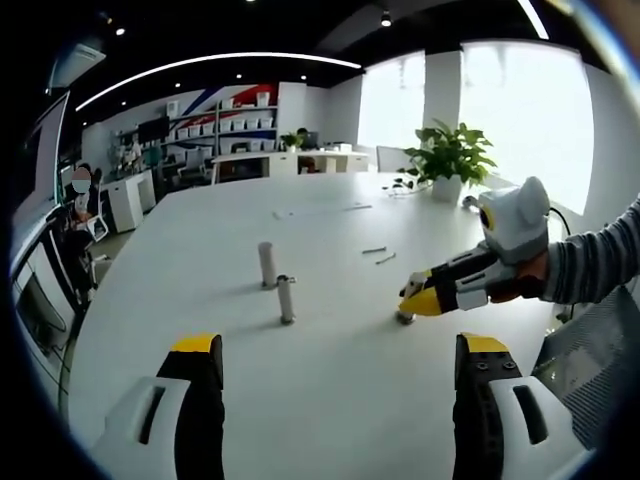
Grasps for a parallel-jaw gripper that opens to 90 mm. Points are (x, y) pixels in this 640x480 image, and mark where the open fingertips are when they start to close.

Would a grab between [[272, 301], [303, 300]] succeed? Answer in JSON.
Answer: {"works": true}

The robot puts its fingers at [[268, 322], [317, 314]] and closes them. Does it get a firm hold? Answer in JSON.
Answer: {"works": false, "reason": "misses"}

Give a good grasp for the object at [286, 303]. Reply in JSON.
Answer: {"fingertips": [[276, 287], [297, 314]]}

